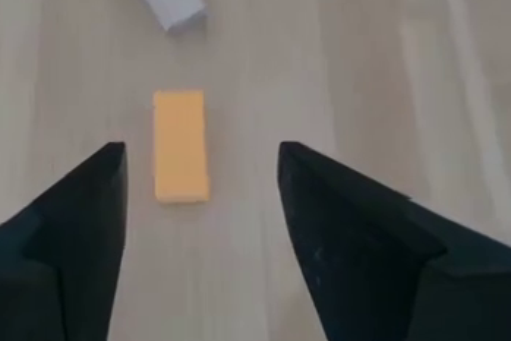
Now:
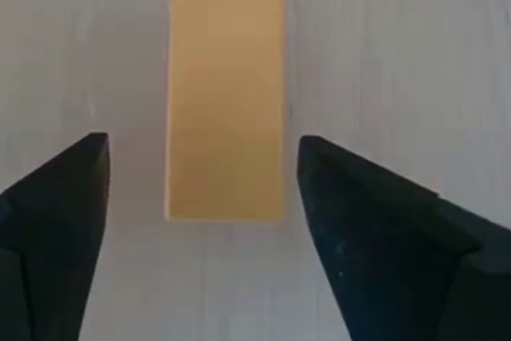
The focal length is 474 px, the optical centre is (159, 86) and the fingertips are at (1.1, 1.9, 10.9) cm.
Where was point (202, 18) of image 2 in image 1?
[167, 106]
